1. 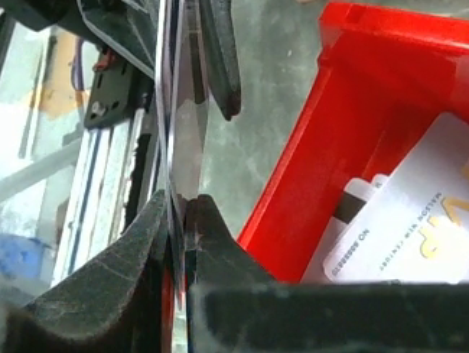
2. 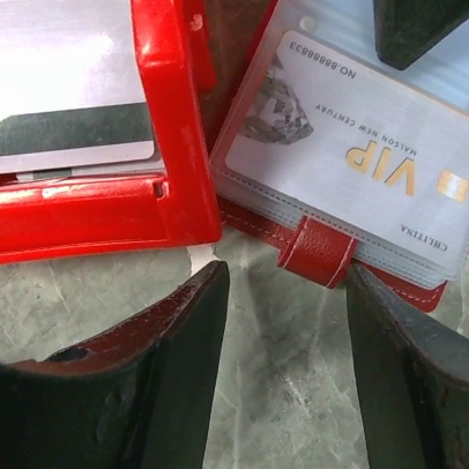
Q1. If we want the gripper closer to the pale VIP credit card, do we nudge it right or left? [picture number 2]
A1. right

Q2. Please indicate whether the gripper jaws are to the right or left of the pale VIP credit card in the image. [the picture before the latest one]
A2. left

